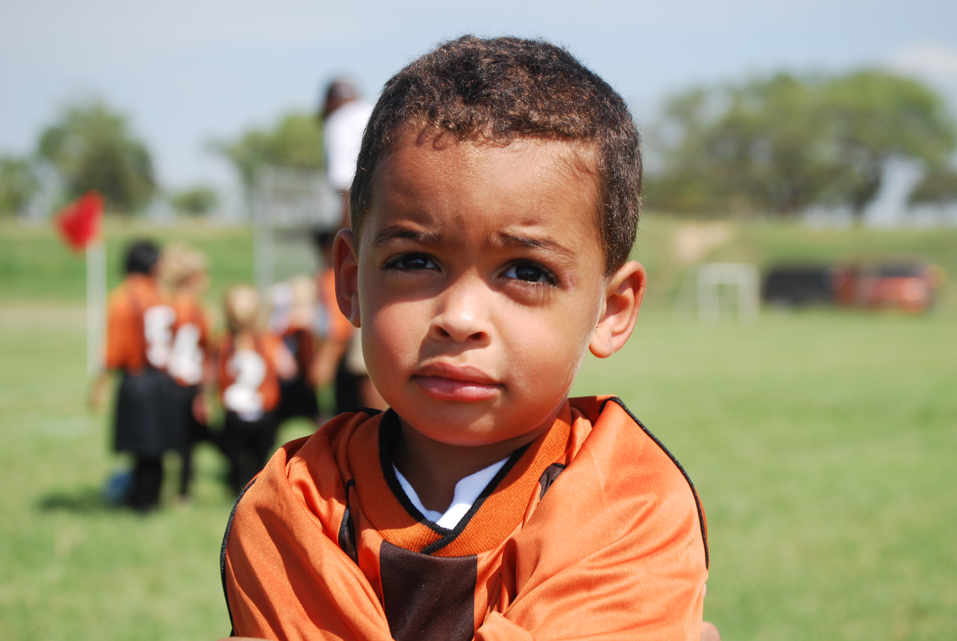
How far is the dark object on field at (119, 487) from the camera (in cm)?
536.7
